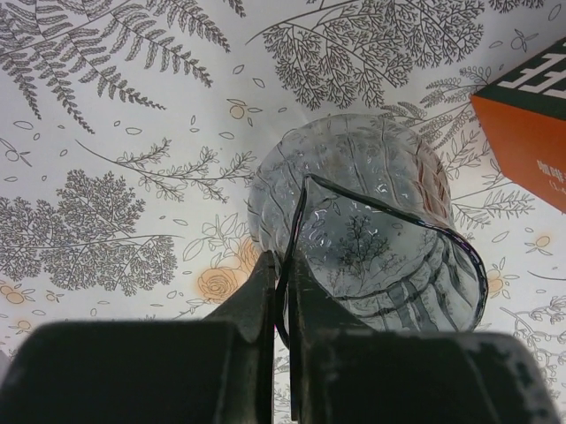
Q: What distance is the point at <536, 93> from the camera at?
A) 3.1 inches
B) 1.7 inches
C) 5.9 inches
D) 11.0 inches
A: C)
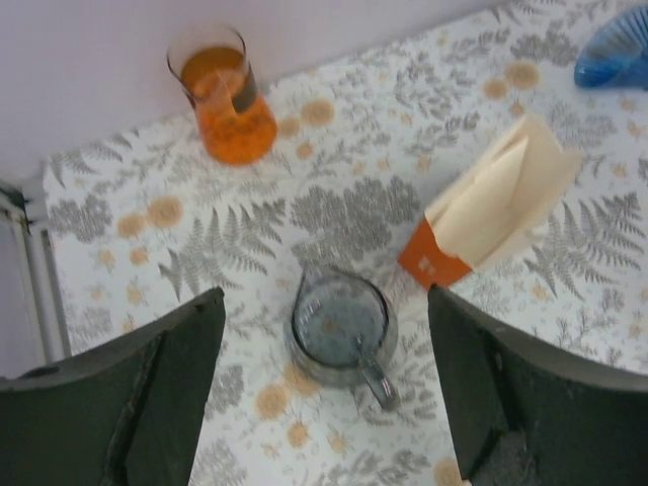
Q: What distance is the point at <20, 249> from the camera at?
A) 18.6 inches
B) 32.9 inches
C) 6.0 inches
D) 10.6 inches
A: A)
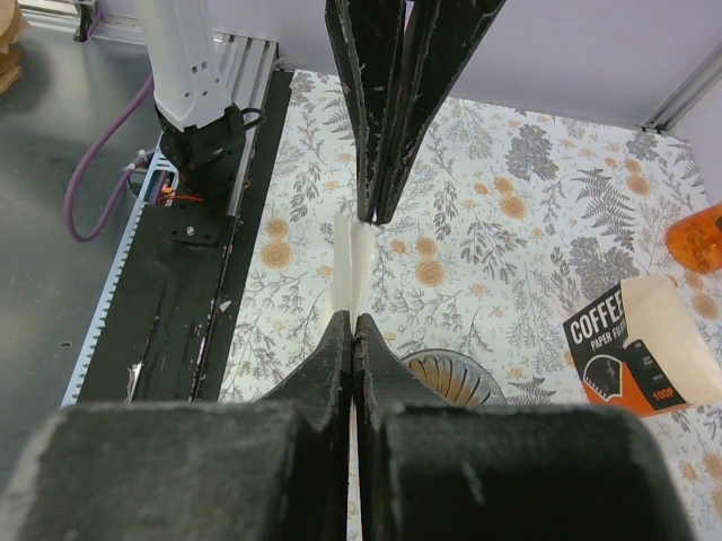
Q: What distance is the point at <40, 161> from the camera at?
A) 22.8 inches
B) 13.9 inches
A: A)
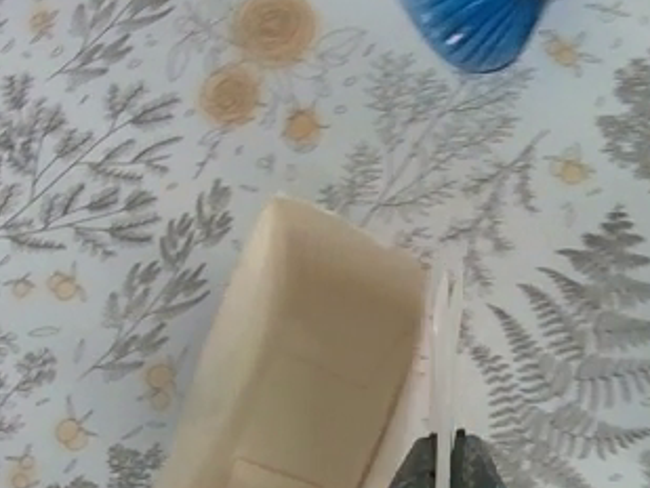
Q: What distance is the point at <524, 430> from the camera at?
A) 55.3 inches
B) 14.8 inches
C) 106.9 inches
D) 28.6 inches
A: B)
